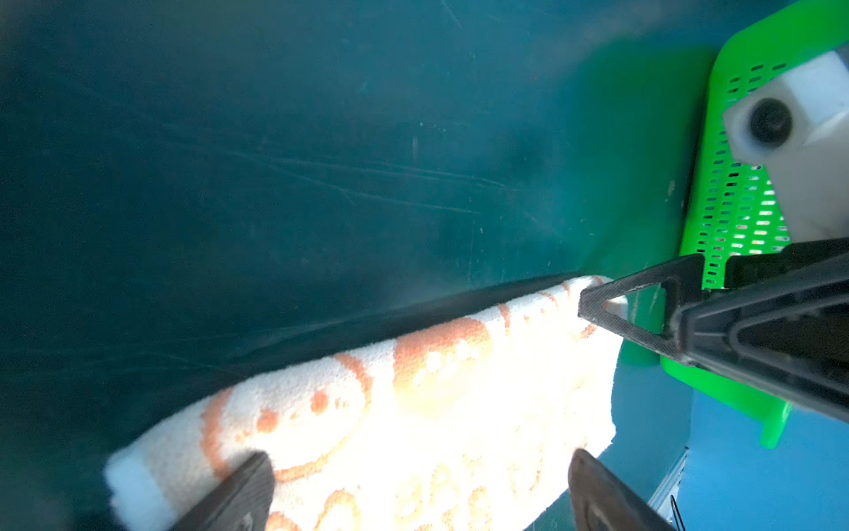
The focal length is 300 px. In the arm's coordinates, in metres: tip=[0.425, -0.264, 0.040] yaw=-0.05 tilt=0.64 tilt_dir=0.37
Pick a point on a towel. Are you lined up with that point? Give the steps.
Towel: at (426, 430)
Where the gripper would land if lowered straight down: (387, 413)
Offset right in the image ≈ 0.019 m
Offset up in the image ≈ -0.016 m
Image right, in the arm's axes = (cos(yaw), sin(yaw)) = (cos(-0.05), sin(-0.05)) = (0.999, -0.050)
Image up, in the arm's axes = (-sin(yaw), cos(yaw)) = (0.050, 0.999)
Move = offset right · image right + offset up · image up = 0.019 · (0.999, -0.050) + (-0.016) · (0.050, 0.999) = (0.018, -0.017) m
New position = tip + move = (0.425, -0.264) + (0.018, -0.017) = (0.443, -0.281) m
Length of the move = √(0.018² + (-0.017)²) = 0.025 m
Lined up (within 0.02 m)? 0.025 ≥ 0.02, so no
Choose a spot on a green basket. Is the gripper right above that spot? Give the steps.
Green basket: at (735, 220)
Where the gripper would land if lowered straight down: (387, 413)
Offset right in the image ≈ 0.321 m
Offset up in the image ≈ 0.059 m
Image right, in the arm's axes = (cos(yaw), sin(yaw)) = (cos(-0.05), sin(-0.05)) = (0.999, -0.050)
Image up, in the arm's axes = (-sin(yaw), cos(yaw)) = (0.050, 0.999)
Move = offset right · image right + offset up · image up = 0.321 · (0.999, -0.050) + 0.059 · (0.050, 0.999) = (0.324, 0.043) m
New position = tip + move = (0.425, -0.264) + (0.324, 0.043) = (0.749, -0.221) m
Length of the move = √(0.324² + 0.043²) = 0.327 m
Lined up (within 0.02 m)? 0.327 ≥ 0.02, so no
